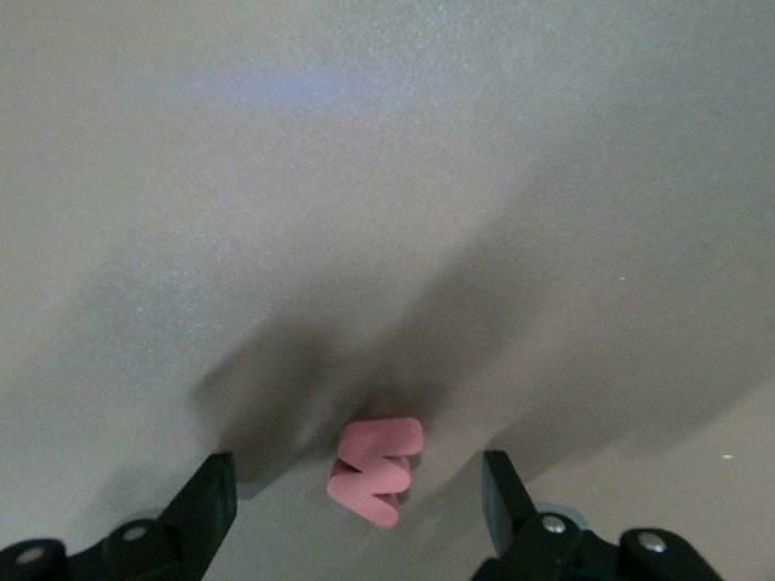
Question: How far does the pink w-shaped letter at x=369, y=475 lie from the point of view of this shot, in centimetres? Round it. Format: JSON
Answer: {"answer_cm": 14}

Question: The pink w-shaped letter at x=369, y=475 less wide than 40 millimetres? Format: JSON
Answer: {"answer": true}

